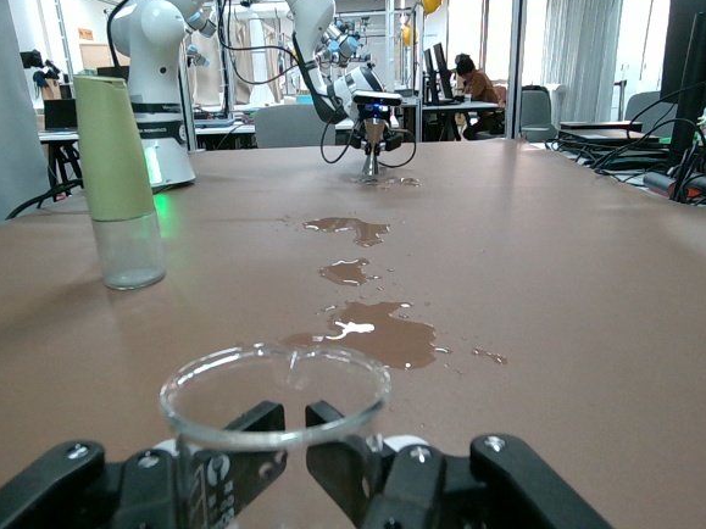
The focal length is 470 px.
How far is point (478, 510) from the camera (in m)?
0.094
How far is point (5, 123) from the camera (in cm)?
165.6
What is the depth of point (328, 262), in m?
0.602
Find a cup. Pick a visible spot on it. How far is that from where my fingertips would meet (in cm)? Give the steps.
Where the fingertips would meet: at (298, 410), depth: about 16.4 cm
Cup: at (279, 443), depth: about 11.2 cm
Ahead = object depth - fingertip depth = 11.2 - 16.4 = -5.2 cm
Right of the fingertips: about -0.1 cm
Down from the fingertips: about -1.1 cm
Distance = sqrt(ahead^2 + right^2 + down^2) = sqrt((-5.2)^2 + (-0.1)^2 + (-1.1)^2) = 5.3 cm
